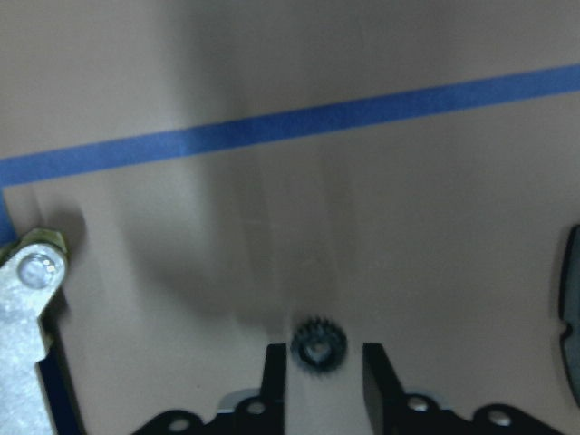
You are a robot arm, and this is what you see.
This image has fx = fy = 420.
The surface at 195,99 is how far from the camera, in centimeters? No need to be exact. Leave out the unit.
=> 14
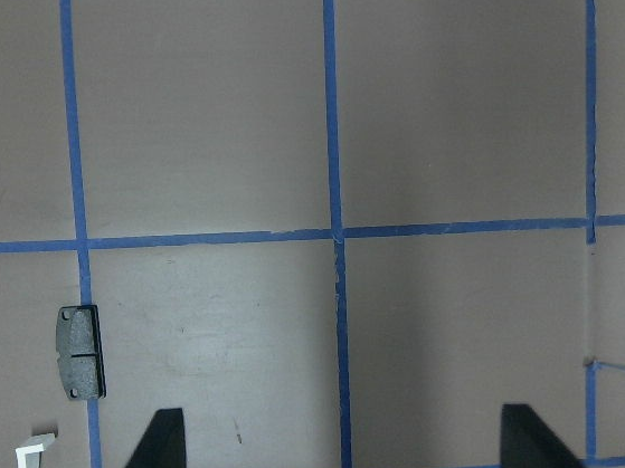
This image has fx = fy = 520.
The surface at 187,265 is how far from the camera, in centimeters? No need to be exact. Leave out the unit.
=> 49
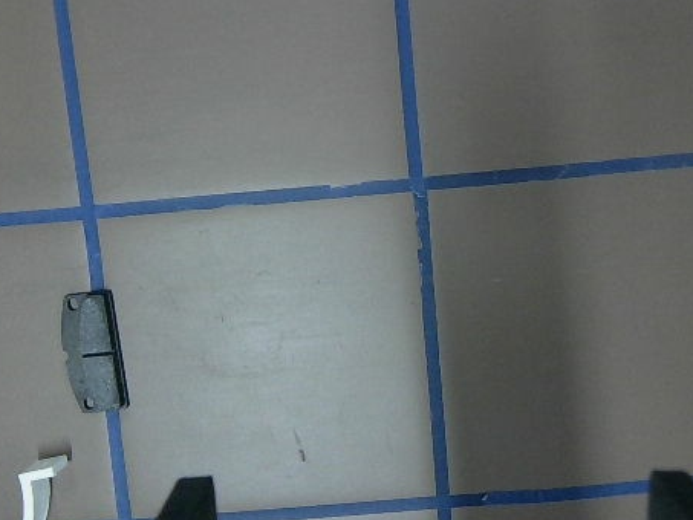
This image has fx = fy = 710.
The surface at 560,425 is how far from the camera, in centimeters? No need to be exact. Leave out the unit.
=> 53
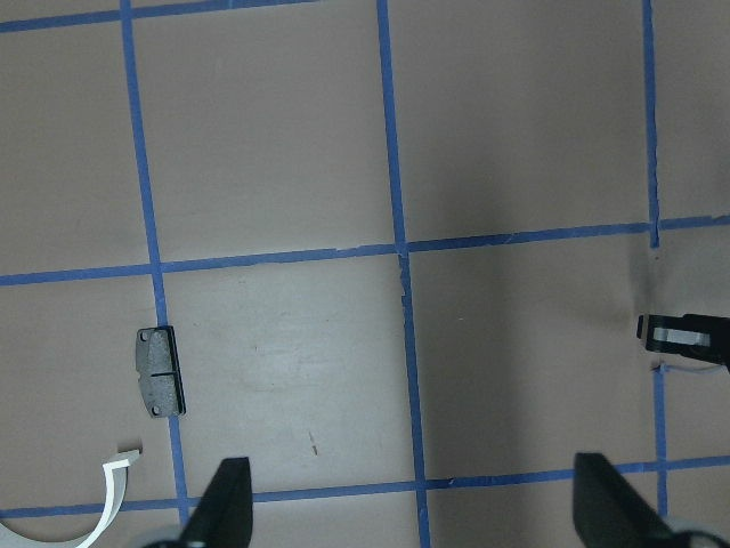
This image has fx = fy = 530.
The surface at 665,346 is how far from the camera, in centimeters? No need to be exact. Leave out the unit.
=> 40
